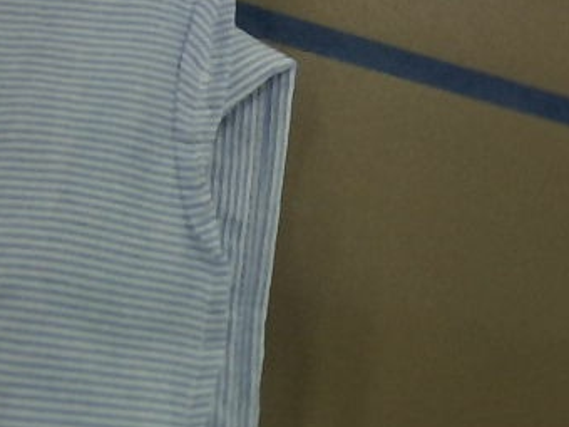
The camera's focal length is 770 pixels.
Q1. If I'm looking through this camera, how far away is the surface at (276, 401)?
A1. Maybe 23.0 cm.

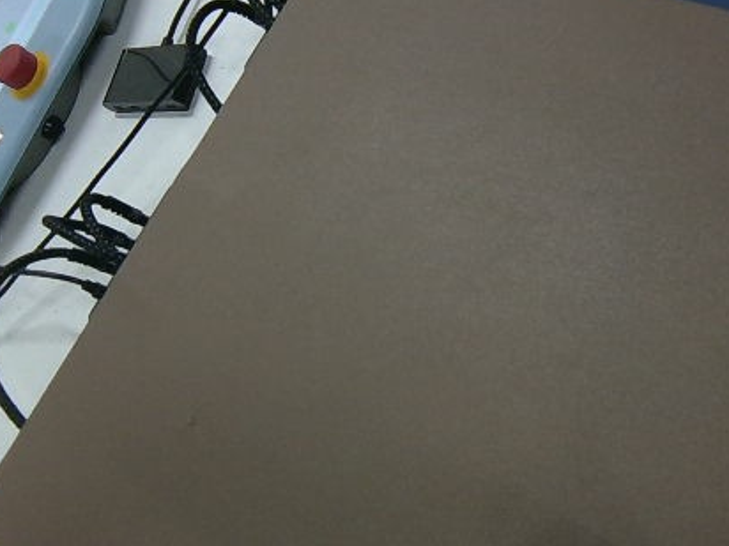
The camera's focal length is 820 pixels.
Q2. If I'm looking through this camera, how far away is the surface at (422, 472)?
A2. Maybe 25.3 cm.

